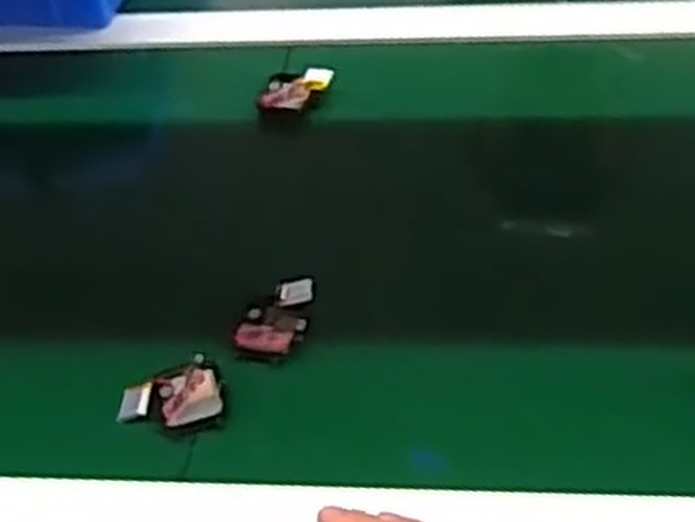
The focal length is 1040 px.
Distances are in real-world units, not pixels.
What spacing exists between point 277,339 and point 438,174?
1.948ft

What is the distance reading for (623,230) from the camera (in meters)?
1.112

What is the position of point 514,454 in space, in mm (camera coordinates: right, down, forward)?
(86, 100, 535)

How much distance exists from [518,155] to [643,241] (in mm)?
163

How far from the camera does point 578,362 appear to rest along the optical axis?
55.5 cm

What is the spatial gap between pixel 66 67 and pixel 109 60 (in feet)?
0.110

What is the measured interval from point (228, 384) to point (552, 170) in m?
0.637

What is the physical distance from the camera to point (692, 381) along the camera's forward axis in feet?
1.746

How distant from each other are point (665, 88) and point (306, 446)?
504 millimetres

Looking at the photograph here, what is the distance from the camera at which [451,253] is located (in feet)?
3.867

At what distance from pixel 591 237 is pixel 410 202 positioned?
20.0cm

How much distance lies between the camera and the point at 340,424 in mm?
552

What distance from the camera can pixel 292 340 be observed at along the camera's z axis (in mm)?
577

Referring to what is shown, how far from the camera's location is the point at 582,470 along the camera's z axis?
0.527 m

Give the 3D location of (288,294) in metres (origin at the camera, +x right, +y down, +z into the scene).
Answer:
(-0.033, 0.019, 0.591)

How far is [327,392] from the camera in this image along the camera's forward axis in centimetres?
56.2

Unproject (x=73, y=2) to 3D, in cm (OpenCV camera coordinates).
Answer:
(-20.2, -19.0, 77.9)

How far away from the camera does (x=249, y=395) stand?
0.562m
